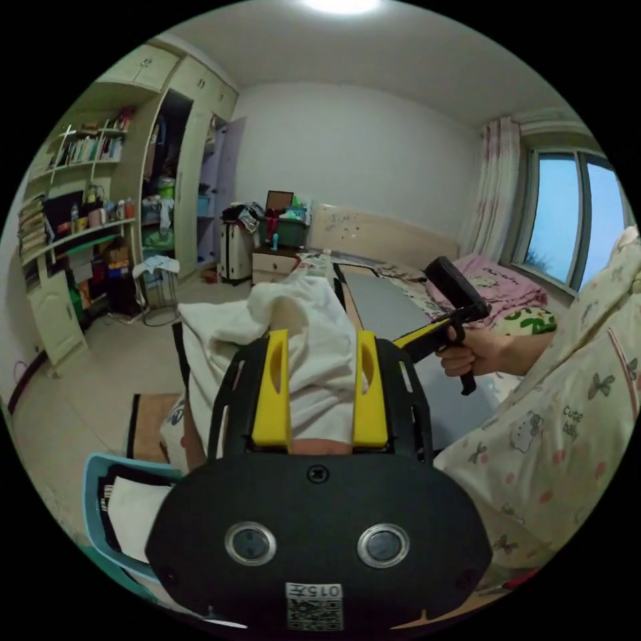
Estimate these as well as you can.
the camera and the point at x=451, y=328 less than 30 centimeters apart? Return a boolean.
True

